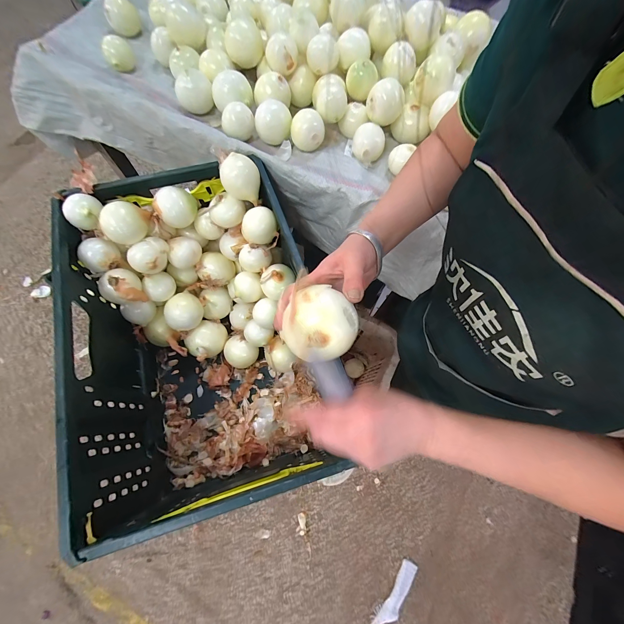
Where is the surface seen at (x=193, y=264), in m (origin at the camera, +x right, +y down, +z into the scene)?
(-0.266, -0.106, 0.595)

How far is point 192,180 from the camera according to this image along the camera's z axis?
55.0cm

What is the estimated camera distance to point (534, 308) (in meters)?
0.244

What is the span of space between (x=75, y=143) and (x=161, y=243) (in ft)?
1.923

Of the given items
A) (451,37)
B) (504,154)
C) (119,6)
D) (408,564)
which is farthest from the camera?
(408,564)

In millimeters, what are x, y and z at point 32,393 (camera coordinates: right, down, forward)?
(-1216, 357, 1158)

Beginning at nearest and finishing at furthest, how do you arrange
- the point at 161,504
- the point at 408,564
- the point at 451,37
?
1. the point at 161,504
2. the point at 451,37
3. the point at 408,564

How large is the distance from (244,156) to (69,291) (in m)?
0.390

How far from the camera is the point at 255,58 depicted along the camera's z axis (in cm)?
63.0

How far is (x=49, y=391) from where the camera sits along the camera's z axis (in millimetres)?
1201

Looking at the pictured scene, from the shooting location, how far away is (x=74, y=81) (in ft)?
1.945

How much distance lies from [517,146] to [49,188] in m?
2.052

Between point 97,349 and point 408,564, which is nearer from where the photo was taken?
point 97,349

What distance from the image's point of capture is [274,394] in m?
0.653

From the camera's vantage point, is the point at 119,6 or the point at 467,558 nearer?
the point at 119,6

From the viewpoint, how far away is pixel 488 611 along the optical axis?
971mm

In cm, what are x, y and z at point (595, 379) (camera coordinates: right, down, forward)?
(22.6, 5.4, 21.3)

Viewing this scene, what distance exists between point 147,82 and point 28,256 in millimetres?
1356

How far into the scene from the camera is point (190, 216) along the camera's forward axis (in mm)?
557

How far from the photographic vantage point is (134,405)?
1.722ft

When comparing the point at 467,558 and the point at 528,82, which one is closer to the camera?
the point at 528,82

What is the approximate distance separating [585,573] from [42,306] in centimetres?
252.7

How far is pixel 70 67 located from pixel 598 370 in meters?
1.068
